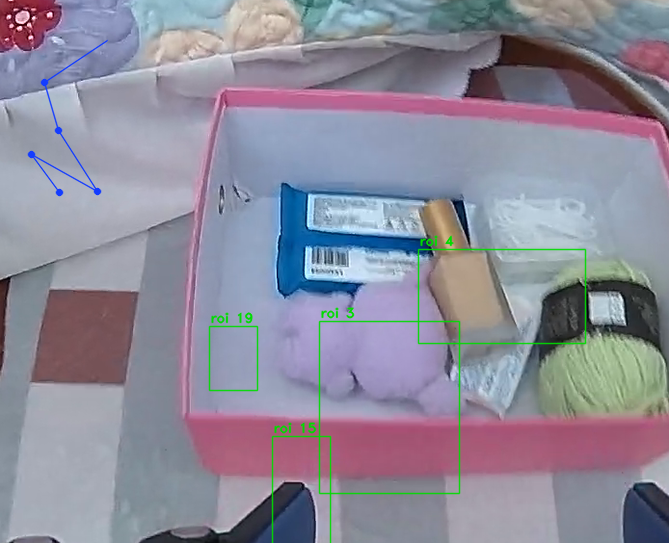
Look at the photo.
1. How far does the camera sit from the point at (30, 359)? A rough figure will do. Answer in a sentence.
It's about 44 cm away.
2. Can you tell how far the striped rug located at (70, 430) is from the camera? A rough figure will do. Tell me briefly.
Looks like 42 cm.
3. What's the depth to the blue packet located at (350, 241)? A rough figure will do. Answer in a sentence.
I'd estimate 47 cm.
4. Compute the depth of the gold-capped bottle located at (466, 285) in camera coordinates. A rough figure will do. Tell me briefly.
Maybe 43 cm.
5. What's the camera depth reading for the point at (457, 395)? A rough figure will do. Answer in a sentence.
It's about 42 cm away.
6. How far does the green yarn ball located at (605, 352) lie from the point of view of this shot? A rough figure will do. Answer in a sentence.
That's 38 cm.
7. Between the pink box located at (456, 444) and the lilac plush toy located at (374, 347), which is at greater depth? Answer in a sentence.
My answer is the lilac plush toy.
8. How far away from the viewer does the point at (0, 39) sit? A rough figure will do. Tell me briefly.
Close to 36 cm.
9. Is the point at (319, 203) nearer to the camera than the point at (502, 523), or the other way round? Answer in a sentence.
The closer one is the point at (502, 523).
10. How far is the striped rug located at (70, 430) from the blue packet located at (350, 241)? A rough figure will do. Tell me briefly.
Estimated: 22 cm.
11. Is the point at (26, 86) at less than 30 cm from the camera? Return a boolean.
False
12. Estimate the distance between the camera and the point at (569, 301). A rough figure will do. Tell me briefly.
About 41 cm.
